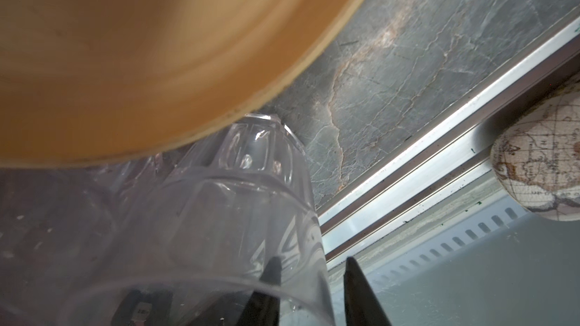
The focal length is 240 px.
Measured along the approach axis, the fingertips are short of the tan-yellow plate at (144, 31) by 20 mm.
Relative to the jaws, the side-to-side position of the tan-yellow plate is 52 mm to the left.
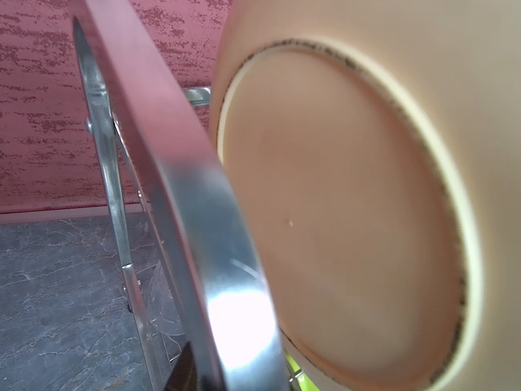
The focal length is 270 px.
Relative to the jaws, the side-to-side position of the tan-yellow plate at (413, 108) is 39 mm to the right.
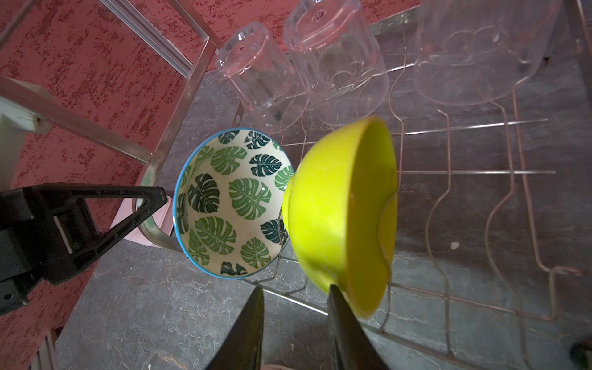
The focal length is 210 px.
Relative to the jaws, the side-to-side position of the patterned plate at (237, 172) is 51 mm to the left.
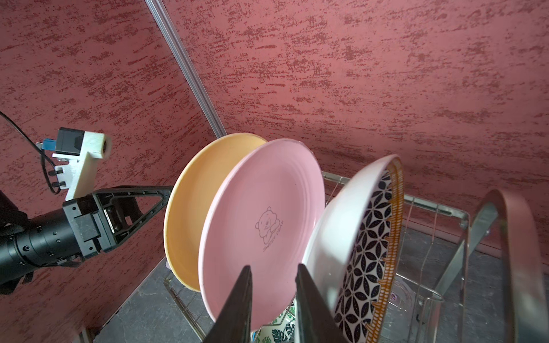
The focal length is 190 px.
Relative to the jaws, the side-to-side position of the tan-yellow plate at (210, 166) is 65 mm to the left.
